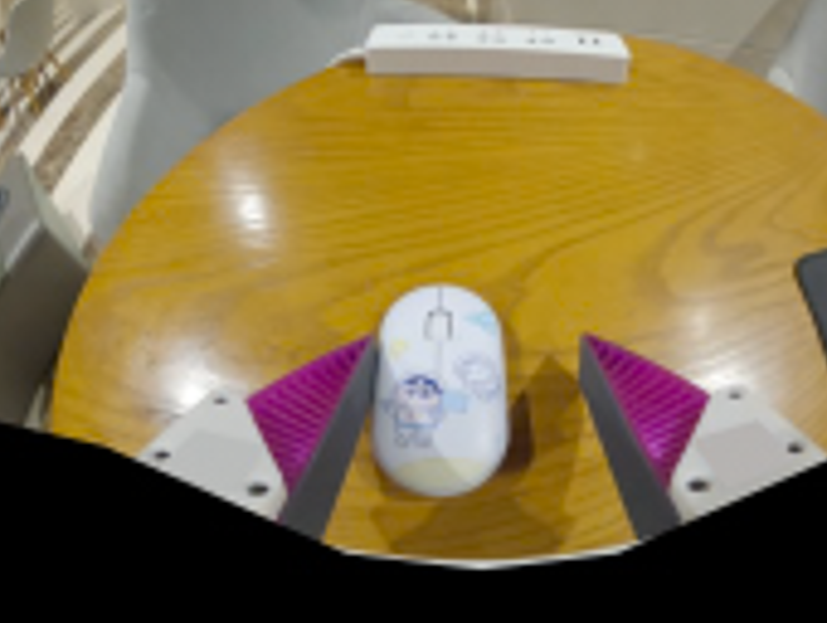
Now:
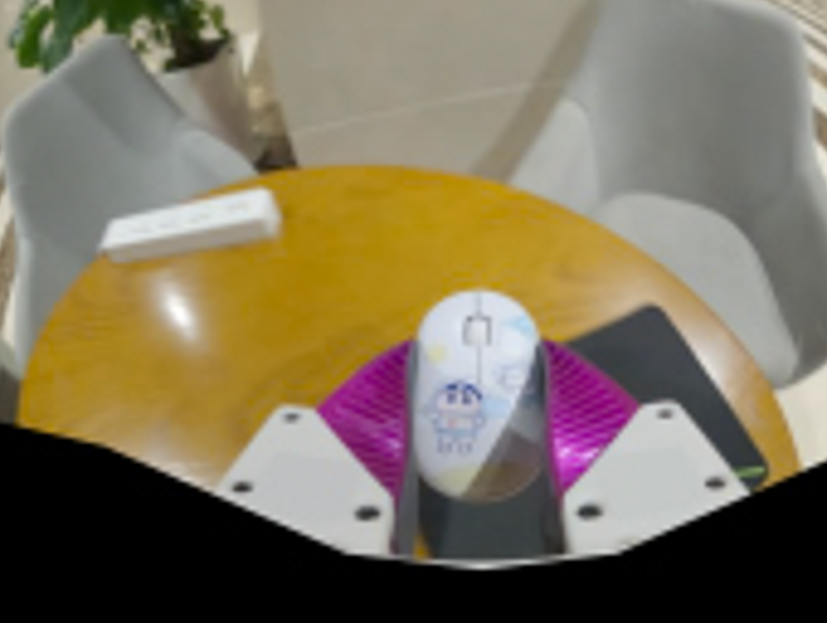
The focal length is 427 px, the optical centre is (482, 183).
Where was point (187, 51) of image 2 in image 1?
out of view
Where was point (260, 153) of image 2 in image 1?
hidden
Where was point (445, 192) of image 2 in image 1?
[767, 93]
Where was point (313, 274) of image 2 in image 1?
[686, 126]
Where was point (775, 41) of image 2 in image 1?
out of view
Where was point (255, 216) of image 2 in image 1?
[616, 54]
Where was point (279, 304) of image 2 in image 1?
[659, 144]
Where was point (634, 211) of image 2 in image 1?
hidden
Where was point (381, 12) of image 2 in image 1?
out of view
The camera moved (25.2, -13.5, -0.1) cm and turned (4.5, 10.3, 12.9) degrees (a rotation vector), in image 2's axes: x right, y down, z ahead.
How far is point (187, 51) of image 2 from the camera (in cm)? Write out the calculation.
Match in image 1: out of view, so can't triangulate
Depth by eye ≈ 130.2 cm
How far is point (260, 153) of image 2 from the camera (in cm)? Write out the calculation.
Match in image 1: hidden, so can't triangulate
Depth by eye ≈ 177.4 cm
